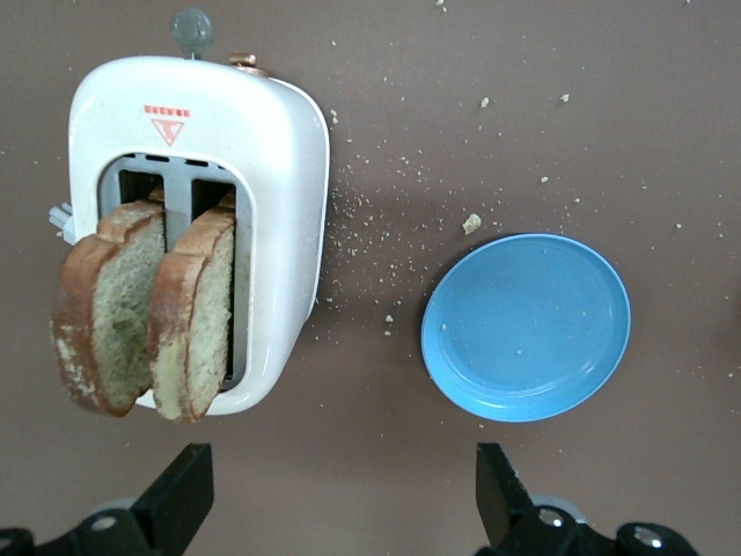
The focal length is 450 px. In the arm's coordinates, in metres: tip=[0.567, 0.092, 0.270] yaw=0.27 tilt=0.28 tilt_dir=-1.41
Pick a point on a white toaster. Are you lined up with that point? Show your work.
White toaster: at (283, 173)
Spot straight below the gripper: (371, 244)
Gap right in the picture ≈ -0.043 m
Gap up in the picture ≈ 0.085 m
Picture right, in the arm's axes = (cos(yaw), sin(yaw)) = (cos(0.27), sin(0.27)) = (0.964, 0.267)
Picture up, in the arm's axes = (-sin(yaw), cos(yaw)) = (-0.267, 0.964)
Move = gap right · picture right + gap up · picture up = -0.043 · (0.964, 0.267) + 0.085 · (-0.267, 0.964) = (-0.064, 0.070) m
Goal = tip + move = (0.567, 0.092) + (-0.064, 0.070) = (0.503, 0.162) m
Length of the move = √((-0.064)² + 0.070²) = 0.095 m
Lined up (within 0.02 m)? 0.095 ≥ 0.02, so no
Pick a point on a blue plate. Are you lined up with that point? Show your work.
Blue plate: at (528, 326)
Spot straight below the gripper: (371, 244)
Gap right in the picture ≈ 0.155 m
Gap up in the picture ≈ -0.084 m
Picture right, in the arm's axes = (cos(yaw), sin(yaw)) = (cos(0.27), sin(0.27)) = (0.964, 0.267)
Picture up, in the arm's axes = (-sin(yaw), cos(yaw)) = (-0.267, 0.964)
Move = gap right · picture right + gap up · picture up = 0.155 · (0.964, 0.267) + (-0.084) · (-0.267, 0.964) = (0.172, -0.040) m
Goal = tip + move = (0.567, 0.092) + (0.172, -0.040) = (0.739, 0.052) m
Length of the move = √(0.172² + (-0.040)²) = 0.177 m
Lined up (within 0.02 m)? 0.177 ≥ 0.02, so no
